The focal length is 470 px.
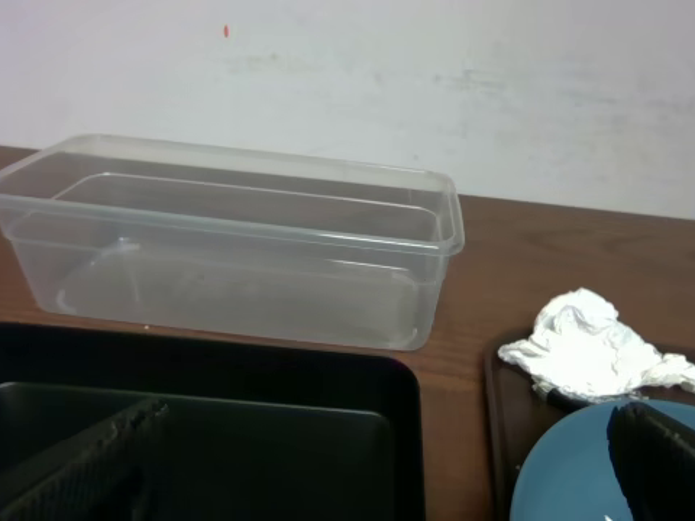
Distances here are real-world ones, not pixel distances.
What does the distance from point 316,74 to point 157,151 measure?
21.4 centimetres

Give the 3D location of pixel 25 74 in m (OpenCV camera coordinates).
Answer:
(-0.370, -0.215, 0.577)

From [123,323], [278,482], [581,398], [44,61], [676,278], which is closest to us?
[278,482]

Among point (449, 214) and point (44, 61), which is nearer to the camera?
point (449, 214)

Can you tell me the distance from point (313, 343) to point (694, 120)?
21.18 inches

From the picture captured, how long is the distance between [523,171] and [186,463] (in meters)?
0.503

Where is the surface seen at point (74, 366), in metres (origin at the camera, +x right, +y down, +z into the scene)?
(-0.167, 0.066, 0.305)

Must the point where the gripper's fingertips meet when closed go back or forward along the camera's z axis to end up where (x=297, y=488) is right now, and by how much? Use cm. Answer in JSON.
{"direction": "forward", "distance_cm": 16.0}

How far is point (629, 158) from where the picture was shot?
0.565 metres

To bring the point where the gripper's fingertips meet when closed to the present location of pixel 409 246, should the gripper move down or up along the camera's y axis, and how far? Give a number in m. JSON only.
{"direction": "up", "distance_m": 0.043}

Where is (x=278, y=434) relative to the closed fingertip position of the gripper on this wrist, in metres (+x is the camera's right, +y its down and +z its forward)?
(-0.048, 0.069, 0.188)

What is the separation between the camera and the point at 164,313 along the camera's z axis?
356 mm

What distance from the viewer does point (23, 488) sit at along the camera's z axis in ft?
0.213

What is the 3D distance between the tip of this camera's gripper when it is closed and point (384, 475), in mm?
189

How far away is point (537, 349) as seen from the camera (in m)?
0.308

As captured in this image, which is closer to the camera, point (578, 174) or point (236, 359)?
point (236, 359)

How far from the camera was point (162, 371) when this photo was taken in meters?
0.301

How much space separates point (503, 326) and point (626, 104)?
35.2 centimetres

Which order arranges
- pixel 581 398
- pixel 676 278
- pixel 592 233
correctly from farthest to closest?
pixel 592 233
pixel 676 278
pixel 581 398

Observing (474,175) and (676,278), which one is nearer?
(676,278)

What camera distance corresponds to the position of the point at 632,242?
0.518m

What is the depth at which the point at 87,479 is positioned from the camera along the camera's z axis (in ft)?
0.237

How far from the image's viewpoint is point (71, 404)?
0.299 meters

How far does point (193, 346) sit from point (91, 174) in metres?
0.223

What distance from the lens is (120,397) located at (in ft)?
0.998

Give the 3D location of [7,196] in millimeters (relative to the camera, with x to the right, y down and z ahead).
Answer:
(-210, -40, 313)

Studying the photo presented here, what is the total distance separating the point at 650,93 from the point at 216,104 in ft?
1.693
